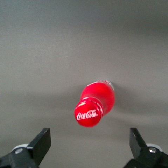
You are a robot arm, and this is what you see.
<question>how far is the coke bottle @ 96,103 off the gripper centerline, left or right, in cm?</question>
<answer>right 0.9</answer>
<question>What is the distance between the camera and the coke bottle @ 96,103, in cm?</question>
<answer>13.4</answer>
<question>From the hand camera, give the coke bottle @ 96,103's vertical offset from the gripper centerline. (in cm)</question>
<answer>up 3.7</answer>
